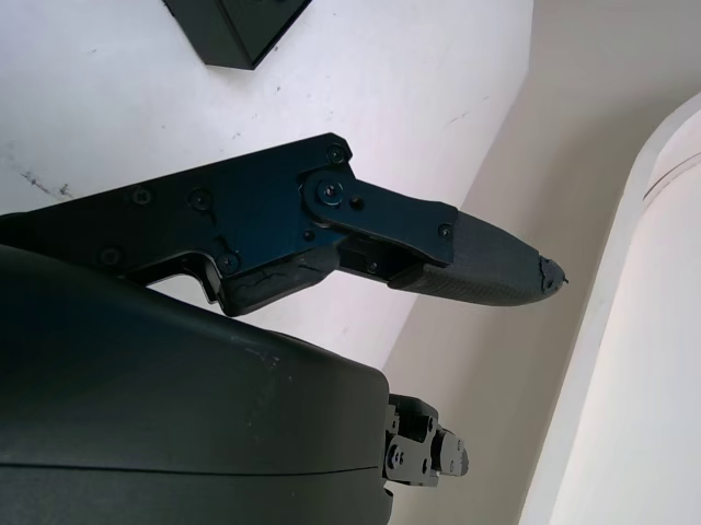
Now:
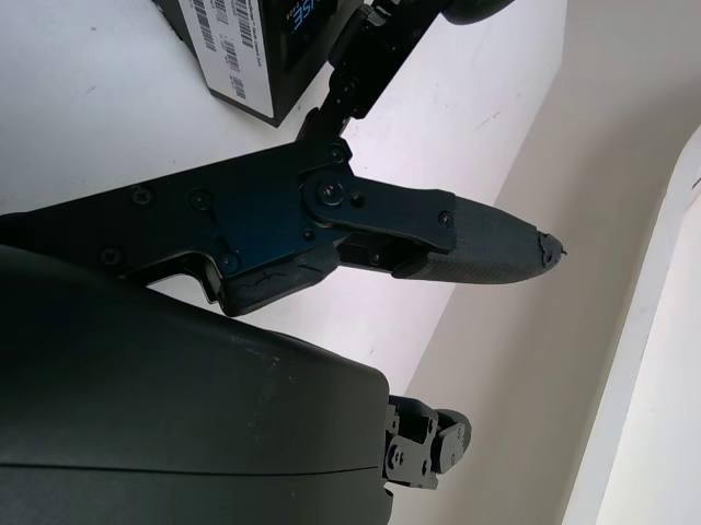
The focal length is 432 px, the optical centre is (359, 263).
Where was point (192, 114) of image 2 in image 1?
[181, 85]
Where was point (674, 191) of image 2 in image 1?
[628, 194]
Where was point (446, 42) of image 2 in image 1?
[417, 43]
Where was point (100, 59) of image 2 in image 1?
[100, 26]
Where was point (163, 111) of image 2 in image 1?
[155, 79]
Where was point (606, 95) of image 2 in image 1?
[570, 106]
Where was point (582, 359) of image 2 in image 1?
[546, 353]
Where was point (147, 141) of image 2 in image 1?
[139, 106]
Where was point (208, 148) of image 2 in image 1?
[194, 118]
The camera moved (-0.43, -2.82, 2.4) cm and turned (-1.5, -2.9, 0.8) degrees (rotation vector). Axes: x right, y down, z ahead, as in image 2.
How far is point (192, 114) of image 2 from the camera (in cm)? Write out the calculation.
Same point in image 1: (181, 85)
Lens distortion: small
Without the rotation = (181, 85) rotated by (1.5, 2.9, -0.8) degrees = (202, 78)
Parallax in y = 78 − 114 = -36 px
Pixels from centre = 78 − 263 = -185 px
Depth = (focal length × move down − pixels from centre × move ahead) ÷ parallax = (432 × (-2.82) − (-185) × 2.4) ÷ (-36) = (-1218.24 − (-444)) ÷ (-36) = -774.24 ÷ (-36) = 21.5 cm
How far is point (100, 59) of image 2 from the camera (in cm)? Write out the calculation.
Same point in image 1: (100, 26)
Lens distortion: small
Without the rotation = (100, 26) rotated by (1.5, 2.9, -0.8) degrees = (122, 22)
Parallax in y = 22 − 59 = -37 px
Pixels from centre = 22 − 263 = -241 px
Depth = (focal length × move down − pixels from centre × move ahead) ÷ parallax = (432 × (-2.82) − (-241) × 2.4) ÷ (-37) = (-1218.24 − (-578.4)) ÷ (-37) = -639.84 ÷ (-37) = 17.3 cm
